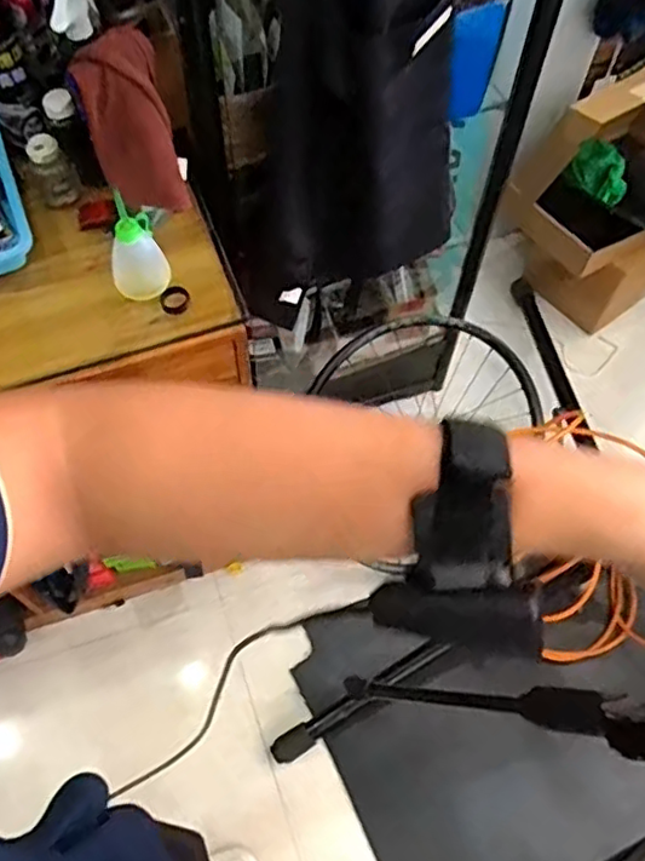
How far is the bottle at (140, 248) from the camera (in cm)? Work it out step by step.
Endpoints: (120, 194), (120, 294)
True span ≈ 12.1 cm
Apparent span = 294 - 194 = 100 px
Focal length ≈ 700 px
Depth = focal length * true span / apparent span = 700 * 12.1 / 100 = 84.7 cm
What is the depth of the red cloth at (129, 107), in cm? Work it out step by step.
Endpoints: (120, 25), (166, 210)
True span ≈ 22.2 cm
Apparent span = sqrt((166 - 120)^2 + (210 - 25)^2) = 191 px
Depth = focal length * true span / apparent span = 700 * 22.2 / 191 = 81.4 cm
